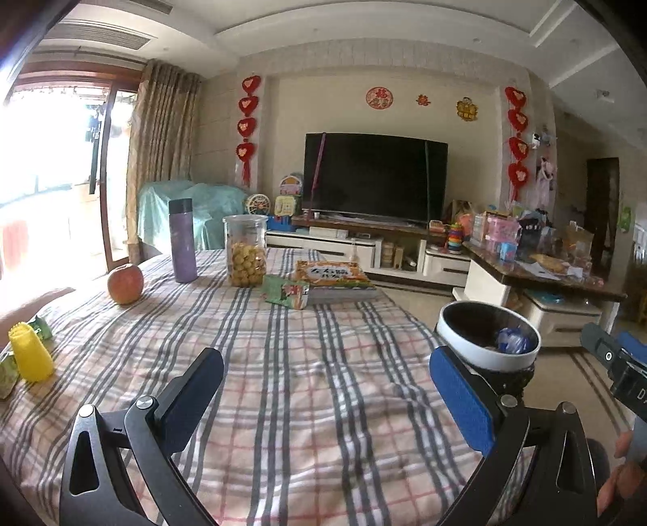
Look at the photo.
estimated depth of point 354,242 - 1.89 m.
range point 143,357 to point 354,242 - 1.74 m.
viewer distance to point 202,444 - 0.17 m.
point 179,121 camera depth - 1.94 m.
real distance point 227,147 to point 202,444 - 2.72 m.
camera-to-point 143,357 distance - 0.26 m.
